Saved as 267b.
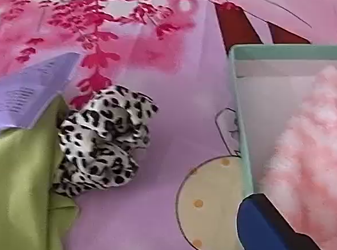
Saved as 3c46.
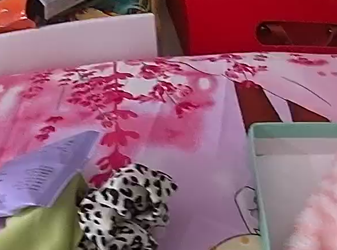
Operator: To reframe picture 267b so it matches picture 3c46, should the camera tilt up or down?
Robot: Up.
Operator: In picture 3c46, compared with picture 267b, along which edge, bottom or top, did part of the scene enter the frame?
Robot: Top.
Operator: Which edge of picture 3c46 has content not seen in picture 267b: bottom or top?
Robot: Top.
